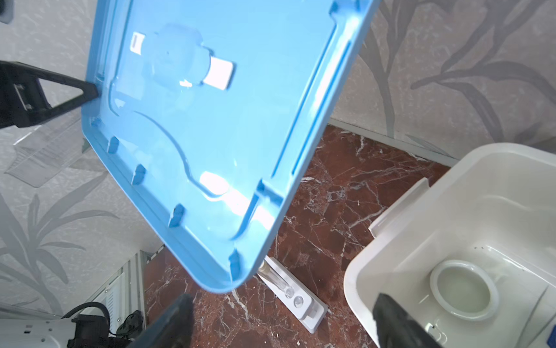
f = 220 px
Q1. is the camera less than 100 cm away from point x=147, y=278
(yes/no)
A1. Yes

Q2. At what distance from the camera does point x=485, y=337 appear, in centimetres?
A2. 26.9 cm

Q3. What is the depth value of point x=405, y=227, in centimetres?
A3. 23.1 cm

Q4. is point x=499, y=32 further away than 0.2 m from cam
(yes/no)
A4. Yes

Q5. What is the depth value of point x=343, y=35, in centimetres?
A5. 10.2 cm

